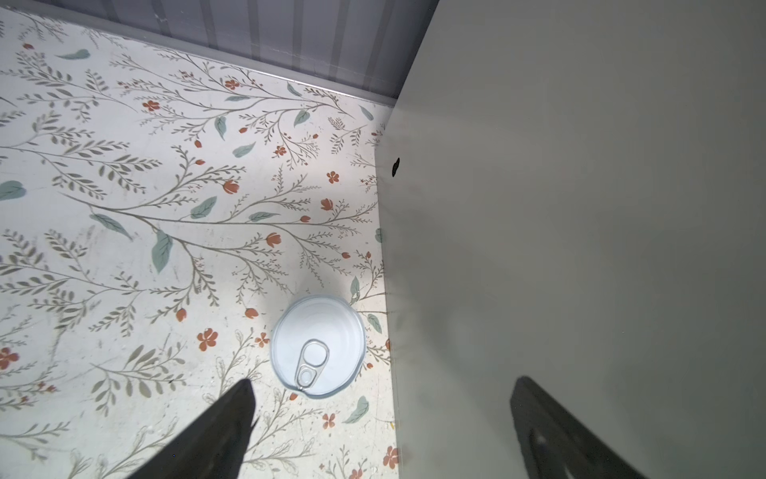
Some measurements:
(1) I'd like to know the width of the silver-lidded can @ (318,345).
(1) 73 millimetres
(2) 135 millimetres
(3) 40 millimetres
Solution: (1) 73 millimetres
